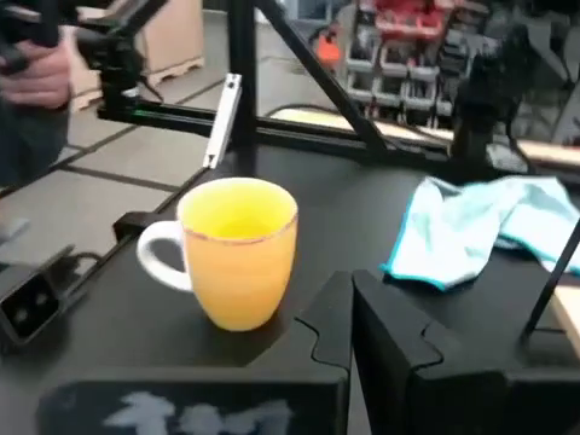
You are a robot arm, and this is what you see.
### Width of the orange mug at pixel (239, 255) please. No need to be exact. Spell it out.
Ten centimetres

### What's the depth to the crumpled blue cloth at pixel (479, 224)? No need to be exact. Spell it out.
Forty-four centimetres

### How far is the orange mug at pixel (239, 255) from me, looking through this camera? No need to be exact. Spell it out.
Twenty-six centimetres

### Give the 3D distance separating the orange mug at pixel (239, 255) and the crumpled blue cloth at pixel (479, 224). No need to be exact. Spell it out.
Thirty centimetres

